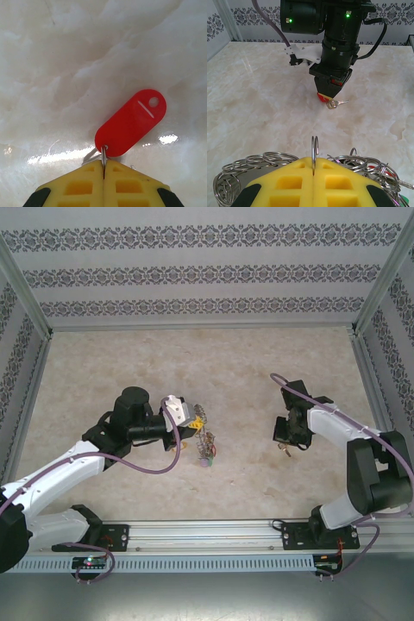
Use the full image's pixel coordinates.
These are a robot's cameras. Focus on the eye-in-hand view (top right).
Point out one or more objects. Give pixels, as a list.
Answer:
- keyring (265, 160)

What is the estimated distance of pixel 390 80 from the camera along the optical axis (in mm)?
450

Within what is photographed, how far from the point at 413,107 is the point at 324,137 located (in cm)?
21.6

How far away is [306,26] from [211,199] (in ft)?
1.078

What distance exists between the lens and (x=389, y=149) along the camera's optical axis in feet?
1.034

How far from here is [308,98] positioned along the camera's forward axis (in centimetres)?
43.6

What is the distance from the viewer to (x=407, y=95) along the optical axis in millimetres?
405

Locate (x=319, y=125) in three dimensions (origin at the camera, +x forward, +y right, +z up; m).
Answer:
(0.372, 0.020, -0.049)

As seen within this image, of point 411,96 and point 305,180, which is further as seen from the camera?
point 411,96

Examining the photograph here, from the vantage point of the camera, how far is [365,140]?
335mm

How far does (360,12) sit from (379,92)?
233 mm

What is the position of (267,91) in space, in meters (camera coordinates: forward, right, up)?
(0.472, -0.119, 0.033)

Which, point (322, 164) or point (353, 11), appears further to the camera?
point (353, 11)

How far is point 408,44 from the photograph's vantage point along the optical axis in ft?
1.951

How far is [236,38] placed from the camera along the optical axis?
0.784 meters

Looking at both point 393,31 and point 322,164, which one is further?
point 393,31

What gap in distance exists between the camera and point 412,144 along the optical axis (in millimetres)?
317

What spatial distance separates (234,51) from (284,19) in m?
0.487
